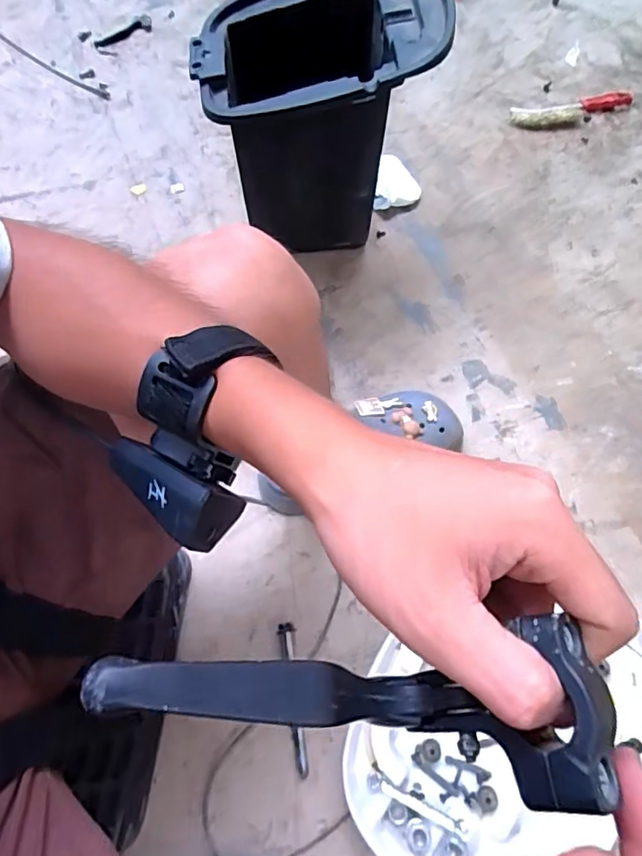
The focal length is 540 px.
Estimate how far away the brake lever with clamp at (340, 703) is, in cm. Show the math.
Edges: (82, 706), (614, 706)
Real size across the line of sight ~ 17.3 cm
Size in pixels = 614 - 82 = 532 px
Distance = focal length * real size / size in pixels = 540 * 17.3 / 532 = 17.6 cm
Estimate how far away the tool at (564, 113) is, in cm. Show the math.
Edges: (510, 122), (632, 102)
Real size across the line of sight ~ 23.1 cm
Size in pixels = sqrt((632 - 510)**2 + (122 - 102)**2) = 124 px
Distance = focal length * real size / size in pixels = 540 * 23.1 / 124 = 100.6 cm
